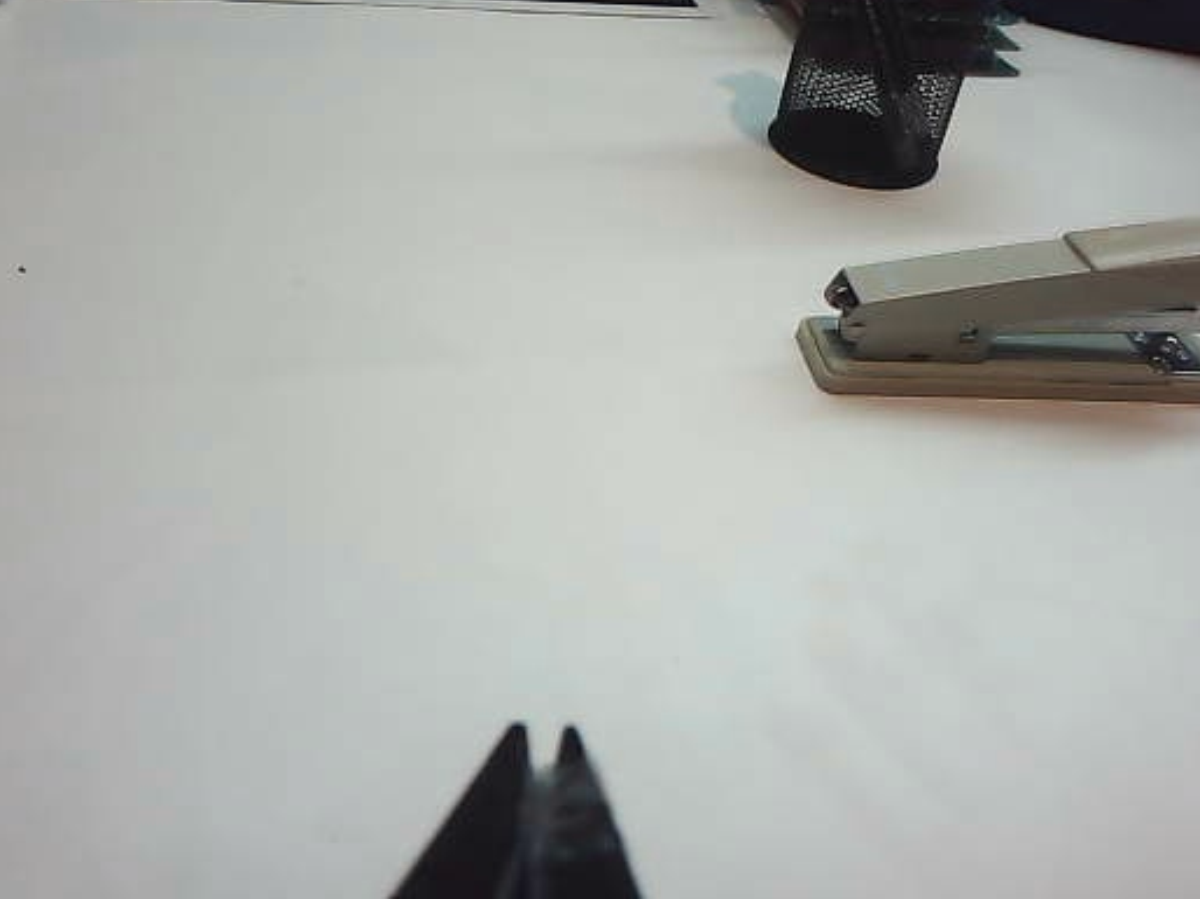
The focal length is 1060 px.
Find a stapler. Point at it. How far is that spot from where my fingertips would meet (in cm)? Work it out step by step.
Where the fingertips would meet: pixel (539, 766), depth ≈ 9.5 cm
Stapler: pixel (1093, 314), depth ≈ 35.7 cm
Forward = object depth − fingertip depth = 35.7 − 9.5 = 26.2 cm
Right of the fingertips ≈ 16.0 cm
Down from the fingertips ≈ -4.7 cm
Straight-line distance = √(forward² + right² + down²) = √(26.2² + 16.0² + (-4.7)²) = 31.1 cm
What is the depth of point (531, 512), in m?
0.293
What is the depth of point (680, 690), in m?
0.252
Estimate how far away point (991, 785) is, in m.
0.242
